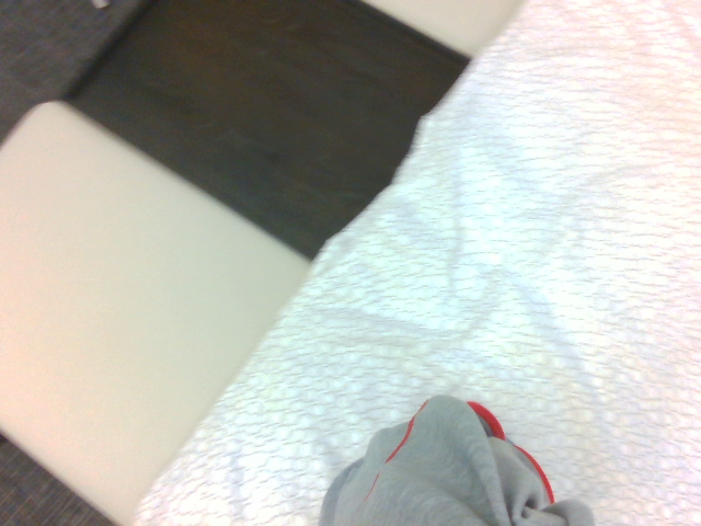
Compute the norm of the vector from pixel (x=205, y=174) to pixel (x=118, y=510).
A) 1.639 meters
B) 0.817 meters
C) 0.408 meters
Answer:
C
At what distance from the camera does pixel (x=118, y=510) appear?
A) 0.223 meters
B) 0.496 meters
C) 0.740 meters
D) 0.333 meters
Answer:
C
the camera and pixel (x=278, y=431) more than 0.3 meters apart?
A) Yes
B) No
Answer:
A
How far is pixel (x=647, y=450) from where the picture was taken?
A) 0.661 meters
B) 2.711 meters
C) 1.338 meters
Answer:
A
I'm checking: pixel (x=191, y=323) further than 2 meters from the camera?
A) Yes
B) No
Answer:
B
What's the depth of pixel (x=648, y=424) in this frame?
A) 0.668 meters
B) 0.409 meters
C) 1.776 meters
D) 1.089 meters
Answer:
A
